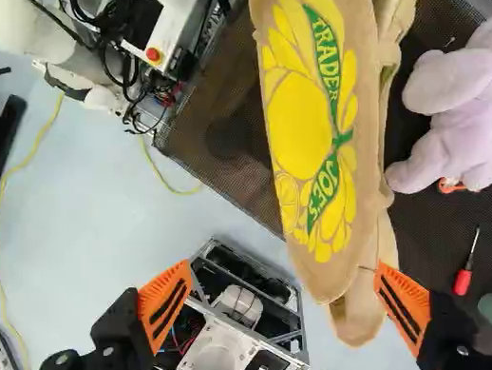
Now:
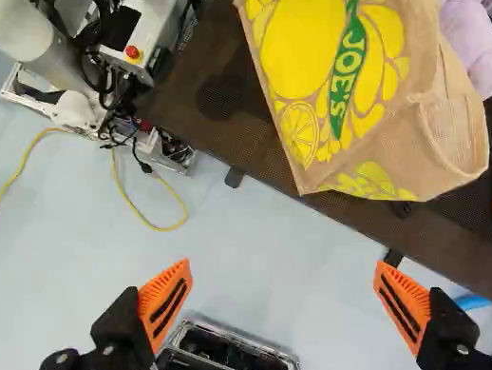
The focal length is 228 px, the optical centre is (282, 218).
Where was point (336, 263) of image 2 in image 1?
hidden
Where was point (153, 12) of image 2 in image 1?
[175, 3]
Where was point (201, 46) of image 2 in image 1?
[215, 80]
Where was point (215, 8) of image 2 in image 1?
[233, 37]
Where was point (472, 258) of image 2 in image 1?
hidden
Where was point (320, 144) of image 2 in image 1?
[298, 225]
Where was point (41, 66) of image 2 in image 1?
[66, 65]
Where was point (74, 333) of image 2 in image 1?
[105, 263]
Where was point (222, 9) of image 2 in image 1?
[241, 39]
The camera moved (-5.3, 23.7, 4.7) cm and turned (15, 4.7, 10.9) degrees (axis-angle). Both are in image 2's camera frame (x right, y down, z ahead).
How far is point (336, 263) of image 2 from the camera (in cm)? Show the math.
Match in image 1: hidden, so can't triangulate
Depth ≈ 112.6 cm
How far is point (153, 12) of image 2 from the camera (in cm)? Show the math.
Match in image 1: (175, 3)
Lens distortion: too large to triangulate
Depth ≈ 58.8 cm
